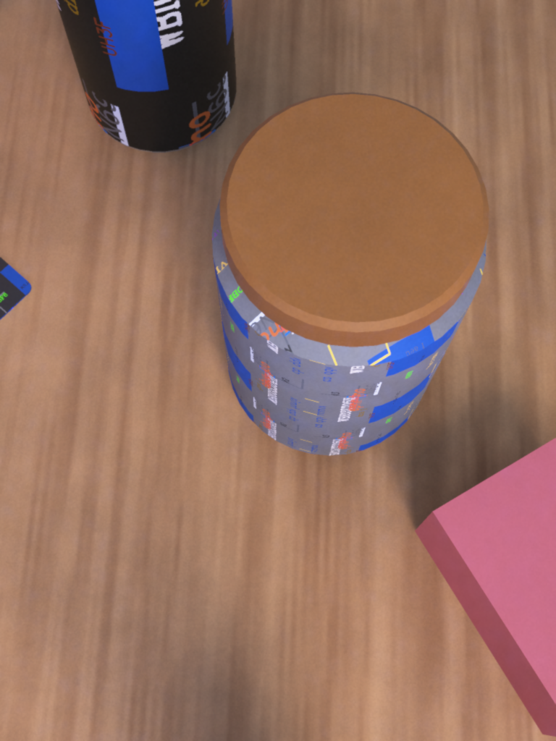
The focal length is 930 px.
1. Please report the distance between the lens and the jar @ (344, 266). Answer in inches.
Roughly 9.6 in.
2. Roughly how much farther back than the spot at (308, 297) is the spot at (537, 509) (inches)?
Roughly 2.8 in.
3. How much distance separates the camera from the spot at (240, 59) (inches)?
Roughly 16.6 in.
